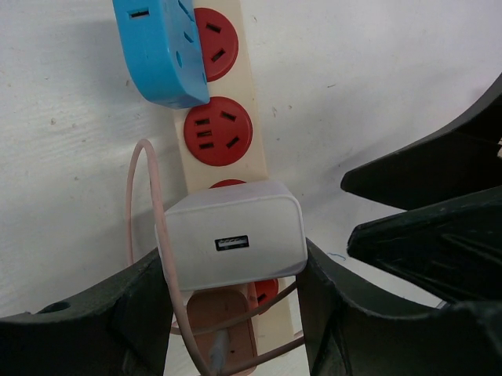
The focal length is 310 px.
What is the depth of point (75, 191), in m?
0.163
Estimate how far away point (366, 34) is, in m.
0.273
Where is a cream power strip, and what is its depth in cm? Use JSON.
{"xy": [235, 78], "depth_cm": 15.6}
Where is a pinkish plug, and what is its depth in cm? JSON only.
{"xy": [234, 343], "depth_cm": 13.9}
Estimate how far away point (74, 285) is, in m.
0.164
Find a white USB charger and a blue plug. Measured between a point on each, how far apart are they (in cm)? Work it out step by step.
White USB charger: pixel (231, 239), depth ≈ 11.0 cm
Blue plug: pixel (161, 51), depth ≈ 10.0 cm
Offset across the image ≈ 6.7 cm
Depth offset = 11.0 - 10.0 = 1.0 cm
Straight-line distance = sqrt(offset across the image^2 + depth offset^2) = sqrt(6.7^2 + 1.0^2) = 6.8 cm
